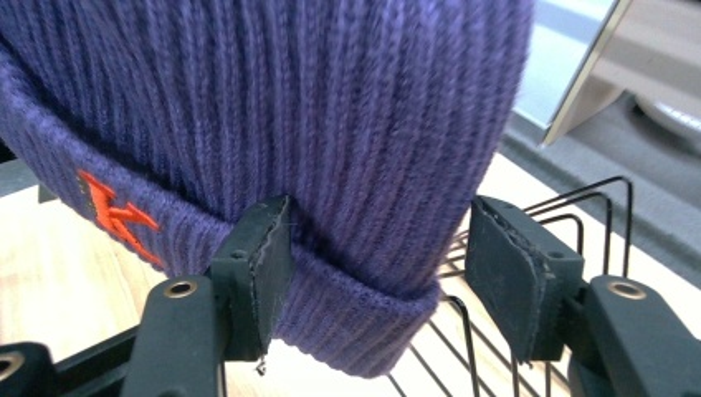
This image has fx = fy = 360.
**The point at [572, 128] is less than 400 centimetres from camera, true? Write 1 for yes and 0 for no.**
1

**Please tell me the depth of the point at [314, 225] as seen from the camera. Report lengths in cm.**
approx. 13.3 centimetres

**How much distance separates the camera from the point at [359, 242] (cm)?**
approx. 13.0 centimetres

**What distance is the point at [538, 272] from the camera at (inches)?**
approx. 2.9 inches

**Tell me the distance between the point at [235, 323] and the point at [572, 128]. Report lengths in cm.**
approx. 176.0 centimetres

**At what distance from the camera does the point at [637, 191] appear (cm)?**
approx. 127.1 centimetres

